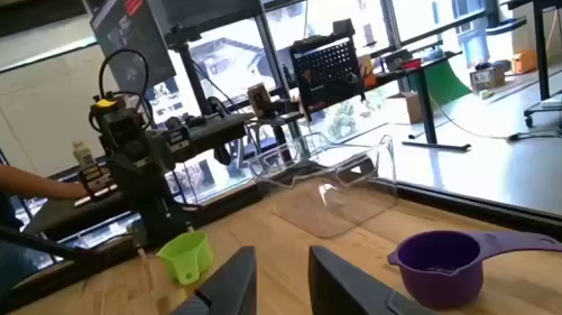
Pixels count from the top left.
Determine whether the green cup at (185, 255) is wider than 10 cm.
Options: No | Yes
No
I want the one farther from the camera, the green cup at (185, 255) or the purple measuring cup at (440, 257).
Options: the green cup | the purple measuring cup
the green cup
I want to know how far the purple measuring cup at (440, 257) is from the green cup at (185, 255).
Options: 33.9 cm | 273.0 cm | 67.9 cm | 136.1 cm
33.9 cm
